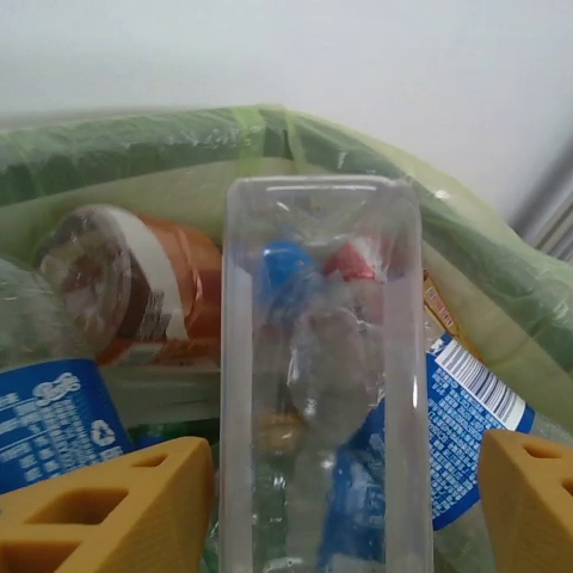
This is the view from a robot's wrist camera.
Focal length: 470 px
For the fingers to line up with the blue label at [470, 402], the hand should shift 4.0 cm right.
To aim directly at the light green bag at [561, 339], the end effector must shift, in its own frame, down.
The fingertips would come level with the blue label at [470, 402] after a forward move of 4.3 cm.
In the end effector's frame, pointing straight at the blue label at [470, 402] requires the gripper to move down.
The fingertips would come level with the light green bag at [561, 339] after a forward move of 8.8 cm.
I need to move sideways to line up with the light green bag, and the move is 8.8 cm right.
